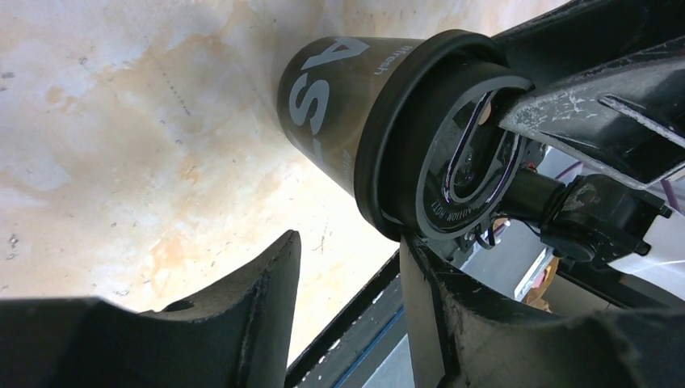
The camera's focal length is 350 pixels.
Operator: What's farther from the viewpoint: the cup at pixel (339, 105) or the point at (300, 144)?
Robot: The point at (300, 144) is more distant.
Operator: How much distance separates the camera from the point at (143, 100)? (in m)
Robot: Its depth is about 0.147m.
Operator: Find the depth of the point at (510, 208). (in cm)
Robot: Roughly 41.9cm from the viewpoint.
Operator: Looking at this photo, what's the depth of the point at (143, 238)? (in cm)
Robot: Roughly 17.2cm from the viewpoint.
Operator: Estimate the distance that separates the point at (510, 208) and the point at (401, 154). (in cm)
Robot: I get 35.2cm.
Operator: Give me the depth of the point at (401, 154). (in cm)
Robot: It's about 11.7cm away.
